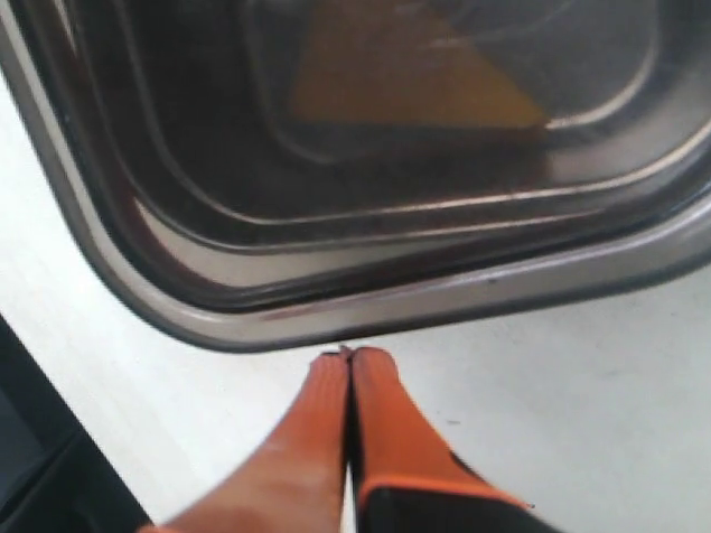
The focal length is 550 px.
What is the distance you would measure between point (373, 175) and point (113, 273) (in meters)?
0.087

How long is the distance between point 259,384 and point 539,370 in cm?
10.9

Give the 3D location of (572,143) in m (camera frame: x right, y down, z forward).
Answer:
(0.064, -0.036, 0.161)

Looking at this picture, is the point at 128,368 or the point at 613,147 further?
the point at 128,368

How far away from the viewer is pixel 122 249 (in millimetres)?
132

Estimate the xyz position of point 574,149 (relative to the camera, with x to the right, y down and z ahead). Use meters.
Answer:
(0.064, -0.034, 0.161)

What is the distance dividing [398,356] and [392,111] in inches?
3.41

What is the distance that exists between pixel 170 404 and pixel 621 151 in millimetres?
202

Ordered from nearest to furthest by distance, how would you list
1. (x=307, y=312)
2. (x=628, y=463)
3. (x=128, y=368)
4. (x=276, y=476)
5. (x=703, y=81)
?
(x=276, y=476), (x=307, y=312), (x=703, y=81), (x=628, y=463), (x=128, y=368)

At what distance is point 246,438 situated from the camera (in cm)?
23.6

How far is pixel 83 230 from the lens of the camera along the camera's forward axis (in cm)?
13.2

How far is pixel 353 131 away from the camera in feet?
0.592

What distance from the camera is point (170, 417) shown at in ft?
0.813

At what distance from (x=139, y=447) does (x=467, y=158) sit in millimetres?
198

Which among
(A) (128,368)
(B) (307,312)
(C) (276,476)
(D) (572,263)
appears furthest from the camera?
(A) (128,368)

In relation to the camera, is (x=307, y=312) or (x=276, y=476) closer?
(x=276, y=476)

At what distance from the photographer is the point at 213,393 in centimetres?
23.6

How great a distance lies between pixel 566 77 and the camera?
0.514ft

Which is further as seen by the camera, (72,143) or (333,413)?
(72,143)

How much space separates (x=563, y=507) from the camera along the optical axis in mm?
197

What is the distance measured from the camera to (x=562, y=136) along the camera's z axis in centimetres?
16.1

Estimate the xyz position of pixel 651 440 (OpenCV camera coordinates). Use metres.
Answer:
(0.094, 0.055, 0.180)

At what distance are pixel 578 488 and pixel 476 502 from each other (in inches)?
5.83
